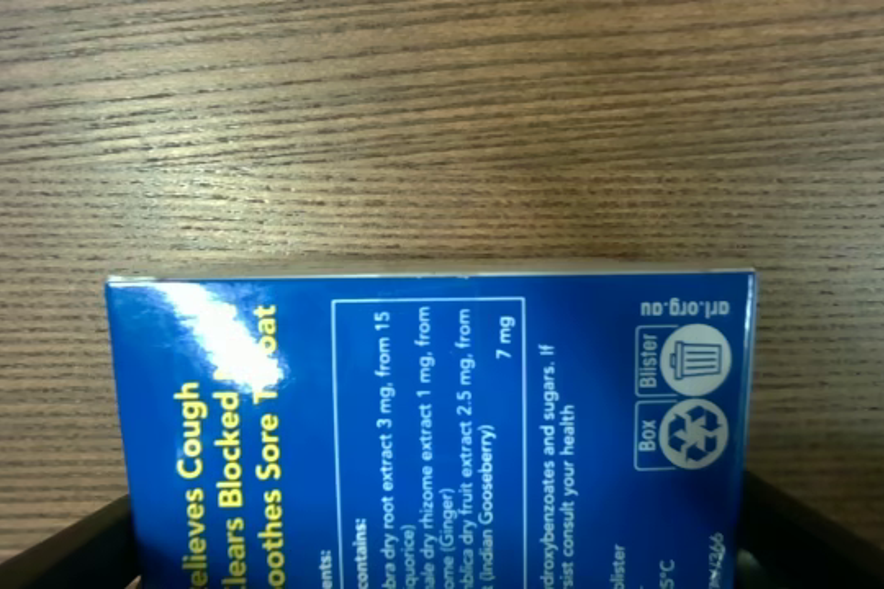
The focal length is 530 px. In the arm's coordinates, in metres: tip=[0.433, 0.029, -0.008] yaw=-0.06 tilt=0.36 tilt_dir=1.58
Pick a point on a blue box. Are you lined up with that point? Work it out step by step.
Blue box: pixel (464, 427)
Spot straight below the gripper: (457, 483)
Offset right in the picture ≈ 0.002 m
Offset up in the picture ≈ 0.020 m
Picture right, in the arm's axes = (cos(yaw), sin(yaw)) = (cos(-0.06), sin(-0.06)) = (0.998, -0.060)
Picture up, in the arm's axes = (-sin(yaw), cos(yaw)) = (0.060, 0.998)
Move = offset right * picture right + offset up * picture up = 0.002 * (0.998, -0.060) + 0.020 * (0.060, 0.998) = (0.003, 0.020) m
Goal = tip + move = (0.433, 0.029) + (0.003, 0.020) = (0.436, 0.049) m
Length of the move = sqrt(0.003^2 + 0.020^2) = 0.02022 m
Lined up (within 0.02 m)? 0.02022 >= 0.02, so no
